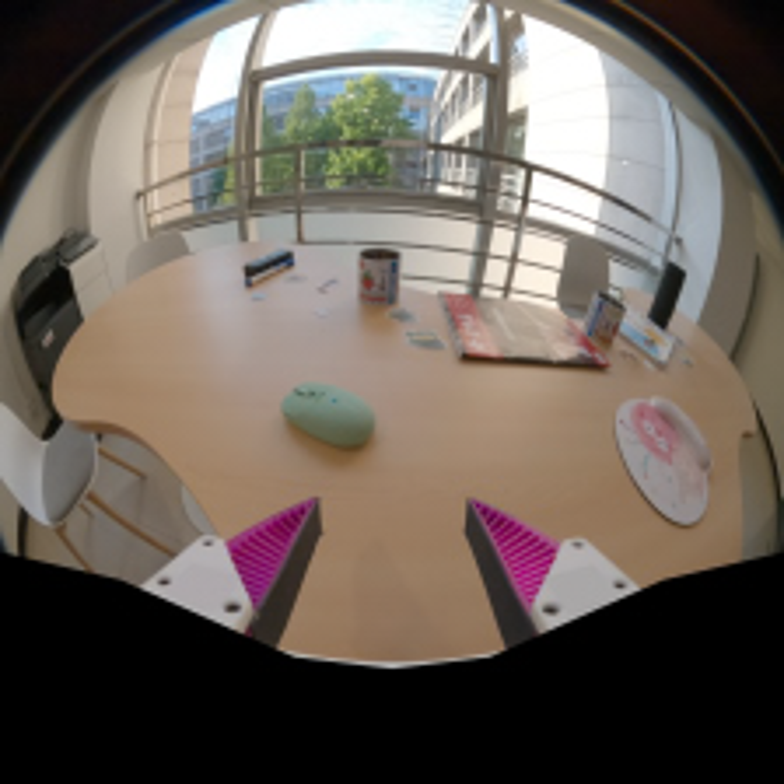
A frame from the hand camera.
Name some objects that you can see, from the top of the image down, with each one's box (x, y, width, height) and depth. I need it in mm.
1. white chair: [556, 234, 53, 84], 1222 mm
2. printed tin can: [357, 248, 42, 56], 468 mm
3. black stapler: [245, 248, 49, 39], 629 mm
4. printed tin can: [584, 290, 42, 56], 457 mm
5. small paper card: [406, 329, 38, 21], 442 mm
6. green computer mouse: [280, 382, 94, 66], 282 mm

